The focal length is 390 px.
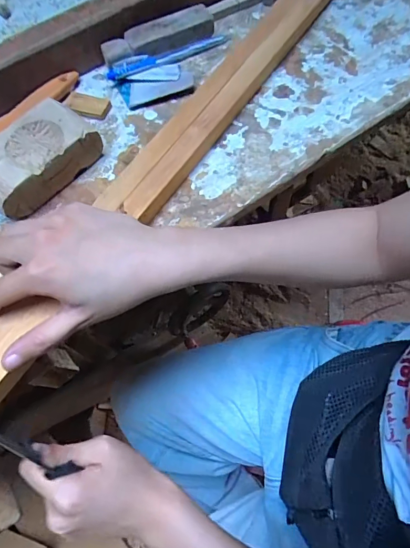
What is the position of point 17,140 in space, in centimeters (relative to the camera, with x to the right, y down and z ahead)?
(-15.8, -11.2, 31.5)

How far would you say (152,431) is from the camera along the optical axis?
0.584m

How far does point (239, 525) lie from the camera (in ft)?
1.756

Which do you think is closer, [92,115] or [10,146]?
[10,146]

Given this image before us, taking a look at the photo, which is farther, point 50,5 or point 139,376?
point 139,376

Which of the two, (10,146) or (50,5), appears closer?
(10,146)

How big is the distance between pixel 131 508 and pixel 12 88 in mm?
381

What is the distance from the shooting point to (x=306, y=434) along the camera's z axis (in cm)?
40.7

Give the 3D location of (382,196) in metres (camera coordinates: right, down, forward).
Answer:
(0.558, -0.247, 1.235)

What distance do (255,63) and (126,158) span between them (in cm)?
15.6

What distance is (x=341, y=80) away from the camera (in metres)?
0.374

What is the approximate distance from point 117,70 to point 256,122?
148mm

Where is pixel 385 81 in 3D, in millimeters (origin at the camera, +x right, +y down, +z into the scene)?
(173, -185, 372)

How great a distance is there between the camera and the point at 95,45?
1.229ft

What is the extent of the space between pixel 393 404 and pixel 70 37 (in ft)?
1.435

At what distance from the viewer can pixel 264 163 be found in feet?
1.106

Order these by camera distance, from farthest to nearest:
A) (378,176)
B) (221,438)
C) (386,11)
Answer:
1. (378,176)
2. (221,438)
3. (386,11)

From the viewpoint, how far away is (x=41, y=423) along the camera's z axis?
91.2 centimetres

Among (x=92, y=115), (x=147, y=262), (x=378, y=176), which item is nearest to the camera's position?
(x=147, y=262)

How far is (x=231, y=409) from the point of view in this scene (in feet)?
1.654

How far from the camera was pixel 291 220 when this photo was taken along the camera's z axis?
0.335m

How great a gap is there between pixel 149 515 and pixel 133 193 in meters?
0.244

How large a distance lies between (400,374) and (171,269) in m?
0.220
